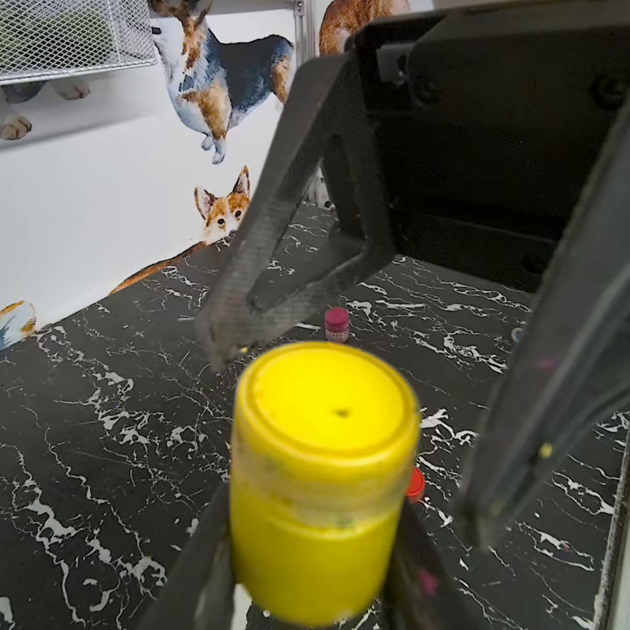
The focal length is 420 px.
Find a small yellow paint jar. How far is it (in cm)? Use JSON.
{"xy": [326, 412], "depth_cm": 6.7}
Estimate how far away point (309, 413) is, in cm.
6.6
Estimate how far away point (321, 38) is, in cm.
89.0
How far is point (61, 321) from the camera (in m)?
0.638
